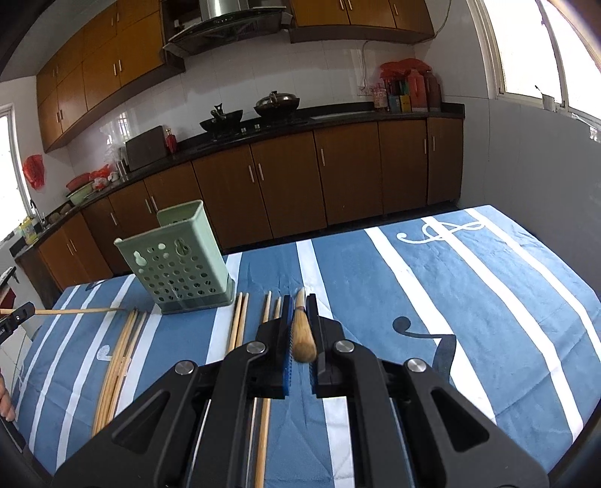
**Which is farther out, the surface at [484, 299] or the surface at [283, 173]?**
surface at [283, 173]

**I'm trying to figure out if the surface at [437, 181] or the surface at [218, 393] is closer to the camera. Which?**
surface at [218, 393]

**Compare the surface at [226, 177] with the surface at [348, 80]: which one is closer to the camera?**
surface at [226, 177]

